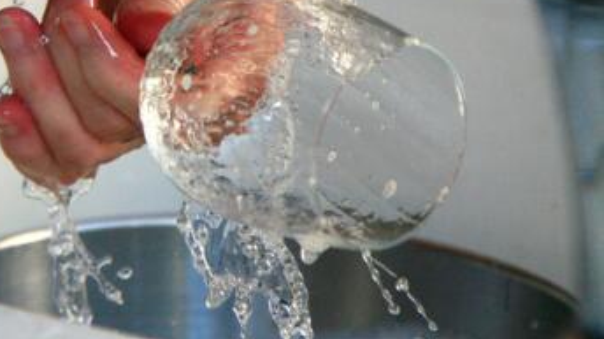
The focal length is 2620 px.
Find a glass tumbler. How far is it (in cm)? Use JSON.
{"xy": [302, 116], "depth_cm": 72.5}
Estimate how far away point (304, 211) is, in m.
0.71
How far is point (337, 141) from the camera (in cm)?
72.3
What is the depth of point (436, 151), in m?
0.73
